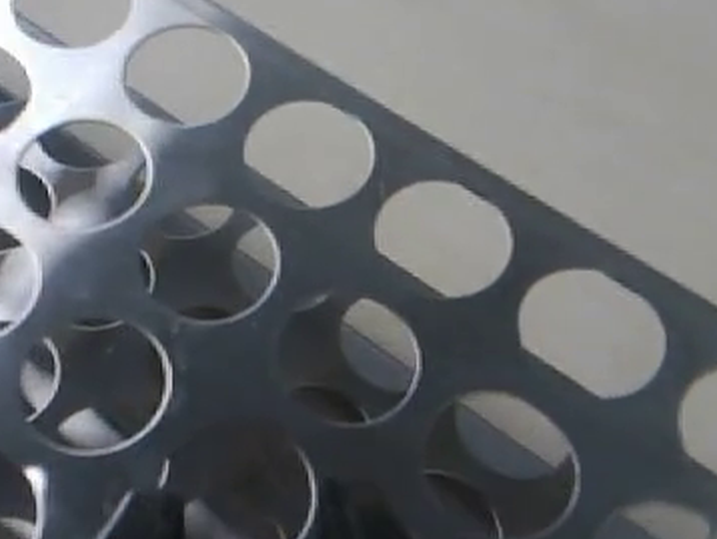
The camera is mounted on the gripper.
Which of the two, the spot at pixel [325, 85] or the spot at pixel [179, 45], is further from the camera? the spot at pixel [179, 45]
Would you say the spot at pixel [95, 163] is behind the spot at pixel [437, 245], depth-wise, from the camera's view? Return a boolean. false
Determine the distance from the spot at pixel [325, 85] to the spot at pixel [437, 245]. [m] 0.101 m
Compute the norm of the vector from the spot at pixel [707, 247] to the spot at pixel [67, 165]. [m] 0.179 m
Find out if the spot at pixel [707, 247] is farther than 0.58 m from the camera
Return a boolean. false
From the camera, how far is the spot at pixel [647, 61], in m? 0.305 m
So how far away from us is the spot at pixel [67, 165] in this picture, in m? 0.160 m
